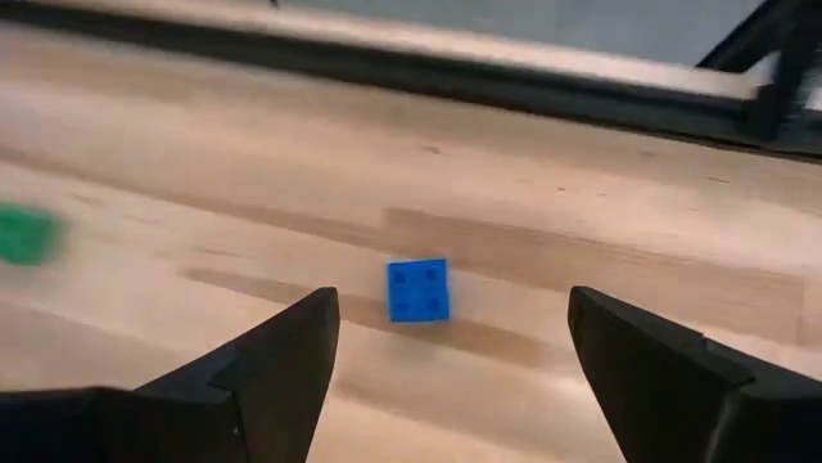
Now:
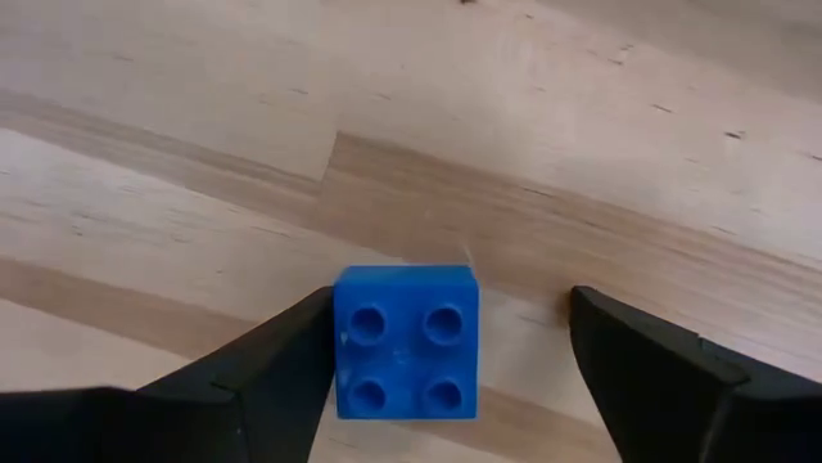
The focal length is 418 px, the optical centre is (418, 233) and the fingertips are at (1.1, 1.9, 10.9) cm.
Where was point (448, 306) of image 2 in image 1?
[433, 268]
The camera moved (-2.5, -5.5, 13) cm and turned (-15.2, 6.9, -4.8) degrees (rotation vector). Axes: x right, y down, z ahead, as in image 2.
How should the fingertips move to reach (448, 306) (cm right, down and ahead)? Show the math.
Same point in image 1: (433, 268)
Lens distortion: small
With the camera's turn undone = (433, 268) rotated by (15.2, -6.9, 4.8) degrees = (384, 155)
Shift in y = 155 − 306 = -151 px
Pixels from centre = 155 − 233 = -78 px
Depth = (focal length × move down − pixels from centre × move ahead) / shift = (418 × (-5.5) − (-78) × 13) / (-151) = (-2299 − (-1014)) / (-151) = -1285 / (-151) = 8.5 cm
Right of the camera = (x − centre x) × depth / focal length = (448 − 418) × 8.5 / 418 = 0.6 cm
Down from the camera = (y − centre y) × depth / focal length = (306 − 233) × 8.5 / 418 = 1.5 cm
Offset = (right, down, depth) − fingertips = (0.6, 1.5, 8.5) − (1.1, 1.9, 10.9) = (-0.5, -0.4, -2.4) cm
Is that point where the fingertips would close? maybe
